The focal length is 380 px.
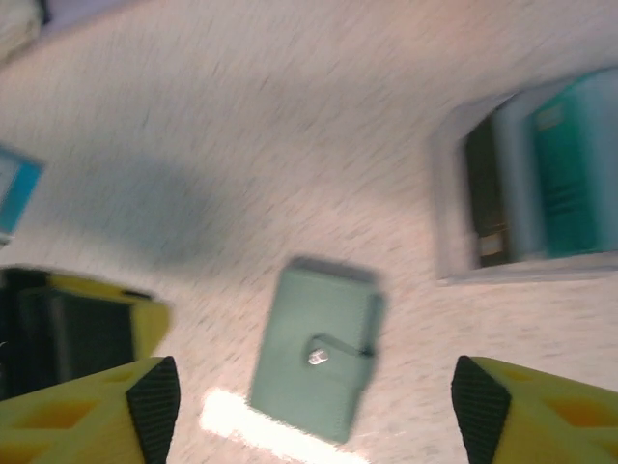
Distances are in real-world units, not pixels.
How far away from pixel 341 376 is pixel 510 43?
259 mm

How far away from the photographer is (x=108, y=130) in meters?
0.37

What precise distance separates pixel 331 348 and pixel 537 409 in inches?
7.88

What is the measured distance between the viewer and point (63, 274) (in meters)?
0.22

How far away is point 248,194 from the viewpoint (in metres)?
0.31

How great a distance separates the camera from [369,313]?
10.11 inches

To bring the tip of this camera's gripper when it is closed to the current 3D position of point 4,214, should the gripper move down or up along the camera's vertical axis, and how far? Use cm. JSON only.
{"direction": "up", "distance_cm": 4.4}

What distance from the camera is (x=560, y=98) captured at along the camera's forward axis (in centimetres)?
19.6

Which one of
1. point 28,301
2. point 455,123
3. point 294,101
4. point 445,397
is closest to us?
point 28,301

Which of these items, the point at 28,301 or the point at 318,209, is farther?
the point at 318,209

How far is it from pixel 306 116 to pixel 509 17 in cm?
16.0

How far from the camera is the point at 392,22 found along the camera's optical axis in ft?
0.96

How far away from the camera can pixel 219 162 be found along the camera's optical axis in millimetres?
326

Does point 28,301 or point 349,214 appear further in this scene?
point 349,214

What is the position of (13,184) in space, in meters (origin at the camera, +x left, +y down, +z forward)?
(0.132, -0.023, 0.166)

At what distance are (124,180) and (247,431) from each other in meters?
0.25

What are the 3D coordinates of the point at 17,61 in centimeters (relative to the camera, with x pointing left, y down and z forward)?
(34.1, -20.3, 43.6)

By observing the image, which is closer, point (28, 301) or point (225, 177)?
point (28, 301)

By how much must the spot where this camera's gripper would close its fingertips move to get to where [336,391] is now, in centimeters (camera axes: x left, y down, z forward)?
(-1.6, 7.2, 16.4)

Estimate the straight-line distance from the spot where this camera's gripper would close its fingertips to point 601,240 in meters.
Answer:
0.16

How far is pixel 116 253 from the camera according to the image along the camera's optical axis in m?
0.35

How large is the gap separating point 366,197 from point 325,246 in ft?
0.15

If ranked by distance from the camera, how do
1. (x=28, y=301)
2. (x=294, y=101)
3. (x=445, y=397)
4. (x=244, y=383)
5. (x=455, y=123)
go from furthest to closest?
(x=294, y=101)
(x=244, y=383)
(x=455, y=123)
(x=445, y=397)
(x=28, y=301)

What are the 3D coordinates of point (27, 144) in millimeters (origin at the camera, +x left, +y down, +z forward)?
(310, -100, 410)

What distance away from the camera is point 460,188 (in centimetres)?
25.9

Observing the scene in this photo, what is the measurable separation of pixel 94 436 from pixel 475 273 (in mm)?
237

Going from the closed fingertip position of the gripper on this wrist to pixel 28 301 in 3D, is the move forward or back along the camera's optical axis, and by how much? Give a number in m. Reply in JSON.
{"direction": "forward", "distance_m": 0.070}
